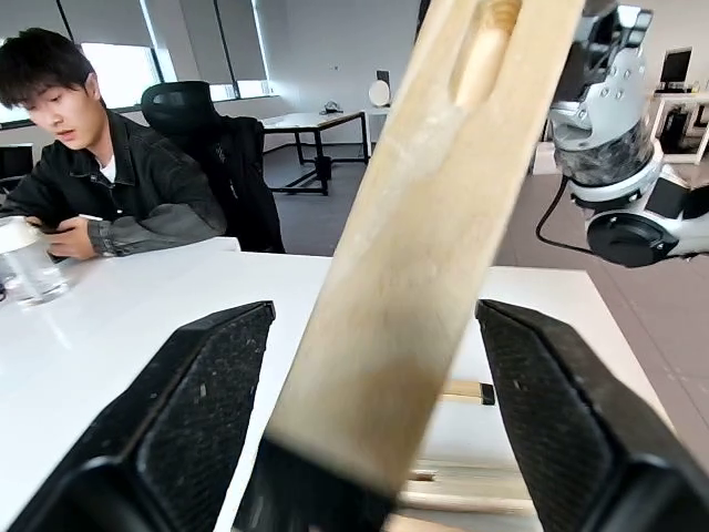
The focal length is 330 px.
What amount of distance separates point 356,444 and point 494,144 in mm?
85

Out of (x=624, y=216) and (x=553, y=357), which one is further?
(x=624, y=216)

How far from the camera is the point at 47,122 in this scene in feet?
2.239

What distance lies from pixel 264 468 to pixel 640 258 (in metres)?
0.375

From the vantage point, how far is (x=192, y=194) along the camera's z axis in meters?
0.818

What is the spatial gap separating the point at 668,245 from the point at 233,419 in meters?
0.380

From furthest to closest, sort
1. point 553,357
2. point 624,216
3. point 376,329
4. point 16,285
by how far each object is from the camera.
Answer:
point 16,285 → point 624,216 → point 376,329 → point 553,357

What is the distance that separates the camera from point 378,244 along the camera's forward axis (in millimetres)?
90

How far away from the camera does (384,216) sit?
0.091m

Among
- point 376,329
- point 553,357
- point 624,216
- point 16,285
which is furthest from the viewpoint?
point 16,285

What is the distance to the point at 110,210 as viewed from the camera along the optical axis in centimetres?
81.8

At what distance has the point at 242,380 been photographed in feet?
0.262

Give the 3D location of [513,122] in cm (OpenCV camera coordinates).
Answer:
(4.0, -4.4, 9.0)

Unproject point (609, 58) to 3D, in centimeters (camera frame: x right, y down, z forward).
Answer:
(16.0, -14.9, 21.6)

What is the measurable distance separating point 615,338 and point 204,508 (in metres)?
0.509

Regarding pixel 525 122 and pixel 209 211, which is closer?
pixel 525 122

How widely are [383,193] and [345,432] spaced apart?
0.205ft

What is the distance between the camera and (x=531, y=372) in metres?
0.069

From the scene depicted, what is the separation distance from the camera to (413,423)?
8.3 cm

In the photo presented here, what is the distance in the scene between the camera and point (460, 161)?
90 millimetres

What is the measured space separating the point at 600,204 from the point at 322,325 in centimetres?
32.5

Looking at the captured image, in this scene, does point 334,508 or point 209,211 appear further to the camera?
point 209,211

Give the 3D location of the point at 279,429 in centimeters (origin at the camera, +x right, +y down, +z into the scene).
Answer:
(-2.1, 3.5, 8.3)
